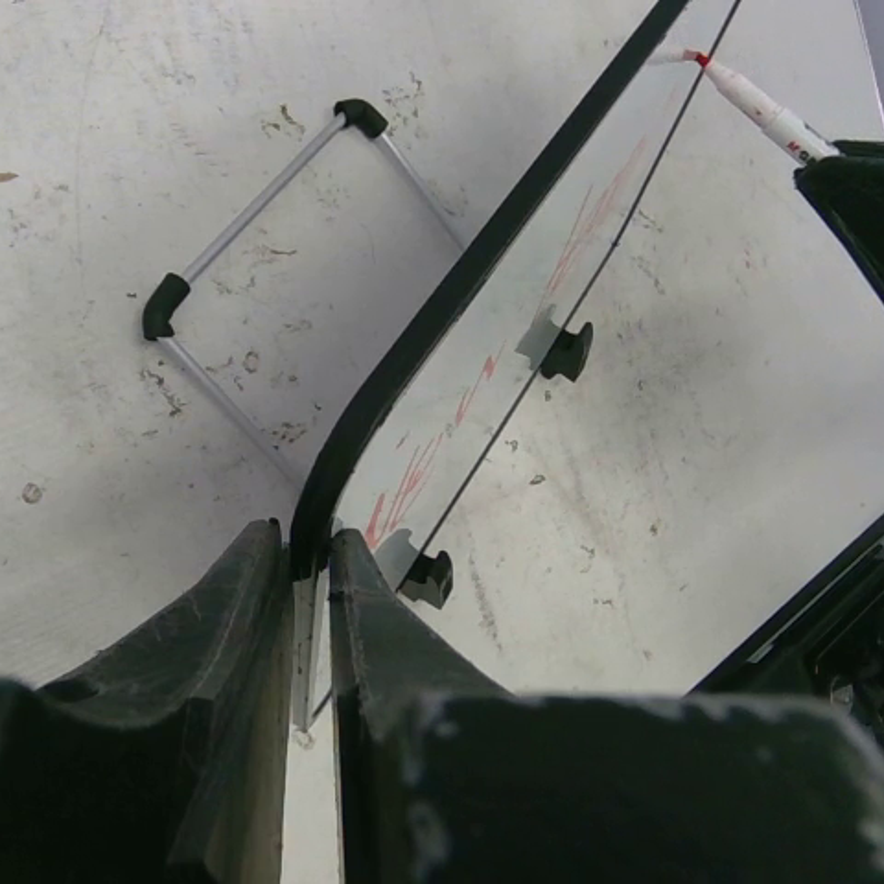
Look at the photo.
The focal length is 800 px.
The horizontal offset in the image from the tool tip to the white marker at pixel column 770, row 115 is 15.1 centimeters to the right.
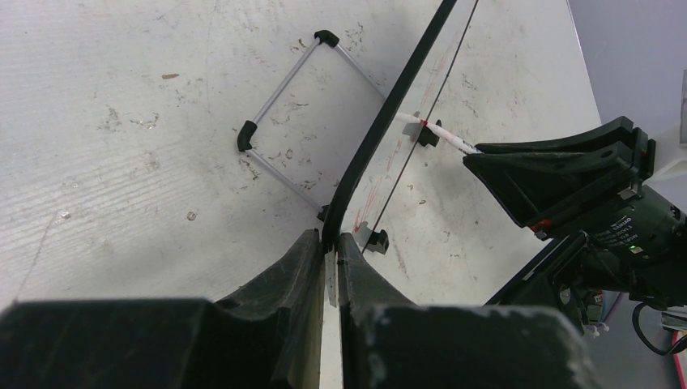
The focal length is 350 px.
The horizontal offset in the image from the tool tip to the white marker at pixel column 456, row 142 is 11.4 centimeters to the right.
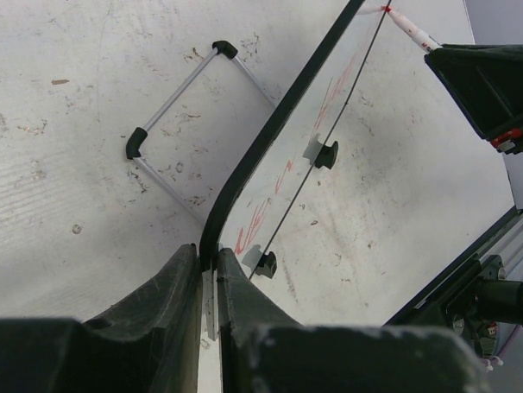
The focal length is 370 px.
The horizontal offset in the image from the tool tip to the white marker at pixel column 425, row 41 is 17.0 centimeters to the right.
